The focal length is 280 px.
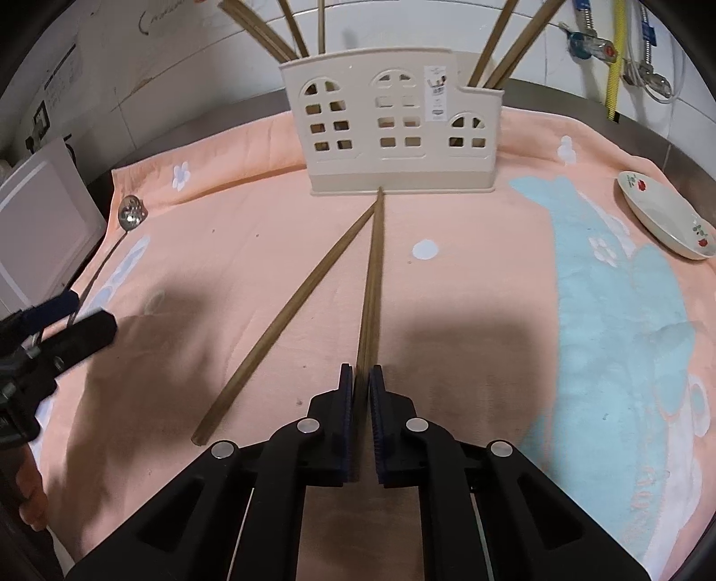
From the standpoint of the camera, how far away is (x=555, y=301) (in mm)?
147

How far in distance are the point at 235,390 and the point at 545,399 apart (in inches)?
6.59

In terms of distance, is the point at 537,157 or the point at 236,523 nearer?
the point at 236,523

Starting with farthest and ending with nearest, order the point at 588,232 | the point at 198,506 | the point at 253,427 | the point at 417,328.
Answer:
the point at 588,232 → the point at 417,328 → the point at 253,427 → the point at 198,506

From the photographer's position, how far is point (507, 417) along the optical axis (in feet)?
0.36

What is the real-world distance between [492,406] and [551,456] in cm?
4.3

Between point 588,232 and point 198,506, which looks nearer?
point 198,506

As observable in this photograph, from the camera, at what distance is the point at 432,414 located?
0.12m

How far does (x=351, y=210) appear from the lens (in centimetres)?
23.7

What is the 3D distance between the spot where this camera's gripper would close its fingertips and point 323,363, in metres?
0.03

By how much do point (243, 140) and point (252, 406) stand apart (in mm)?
324

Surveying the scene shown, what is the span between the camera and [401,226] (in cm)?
21.3

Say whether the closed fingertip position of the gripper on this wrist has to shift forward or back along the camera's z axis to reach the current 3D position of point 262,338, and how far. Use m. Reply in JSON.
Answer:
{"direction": "forward", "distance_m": 0.030}

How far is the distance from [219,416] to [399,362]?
103mm

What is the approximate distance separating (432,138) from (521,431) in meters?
0.23

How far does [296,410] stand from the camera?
5.07 inches

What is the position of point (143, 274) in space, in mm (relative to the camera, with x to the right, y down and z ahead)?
(-235, -33, 235)

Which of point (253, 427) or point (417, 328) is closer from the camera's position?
point (253, 427)

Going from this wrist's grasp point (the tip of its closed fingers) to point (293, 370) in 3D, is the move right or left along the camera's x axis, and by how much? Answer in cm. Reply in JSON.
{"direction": "left", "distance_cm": 3.5}

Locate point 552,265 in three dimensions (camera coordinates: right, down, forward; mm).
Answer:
(146, -29, 167)

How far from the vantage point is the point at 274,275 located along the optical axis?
195 millimetres

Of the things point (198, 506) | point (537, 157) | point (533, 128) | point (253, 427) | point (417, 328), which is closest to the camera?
point (198, 506)

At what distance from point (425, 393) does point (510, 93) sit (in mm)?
357

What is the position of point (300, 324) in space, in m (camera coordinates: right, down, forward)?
(-0.034, 0.012, 0.163)

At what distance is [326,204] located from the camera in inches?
9.90

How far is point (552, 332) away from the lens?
134 millimetres

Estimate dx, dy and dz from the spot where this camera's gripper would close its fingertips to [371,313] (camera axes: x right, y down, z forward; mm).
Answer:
(7, -31, 31)
